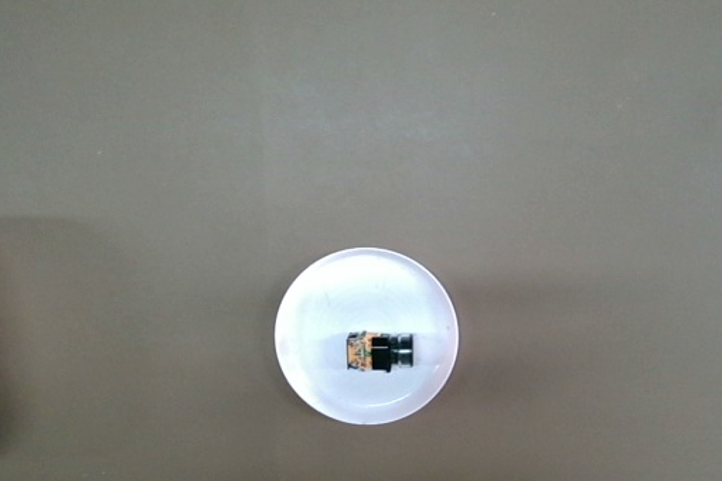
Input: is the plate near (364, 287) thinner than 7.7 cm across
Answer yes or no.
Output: no
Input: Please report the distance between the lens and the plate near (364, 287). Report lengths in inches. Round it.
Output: The z-distance from the camera to the plate near (364, 287) is 22 in.
